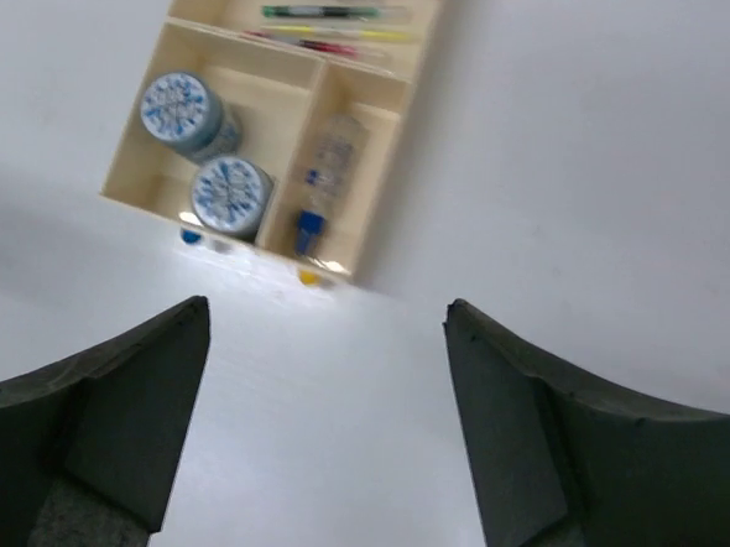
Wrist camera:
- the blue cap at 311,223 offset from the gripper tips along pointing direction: 8 in
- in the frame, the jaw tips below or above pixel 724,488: Above
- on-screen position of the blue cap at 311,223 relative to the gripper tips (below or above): Above
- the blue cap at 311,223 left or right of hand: Left
